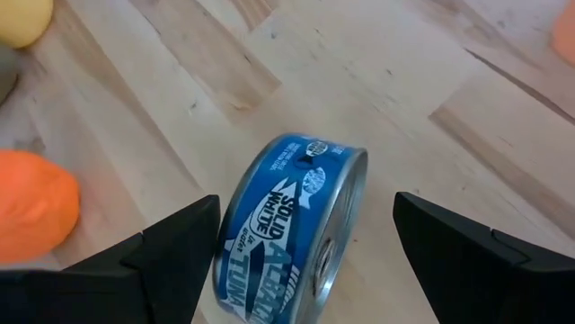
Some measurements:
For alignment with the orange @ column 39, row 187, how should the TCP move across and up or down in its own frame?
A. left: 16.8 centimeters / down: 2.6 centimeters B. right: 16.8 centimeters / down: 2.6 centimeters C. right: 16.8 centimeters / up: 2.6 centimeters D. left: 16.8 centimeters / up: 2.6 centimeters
A
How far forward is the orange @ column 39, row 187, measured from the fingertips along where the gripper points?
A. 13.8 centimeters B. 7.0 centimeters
B
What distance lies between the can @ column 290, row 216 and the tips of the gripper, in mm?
20 millimeters
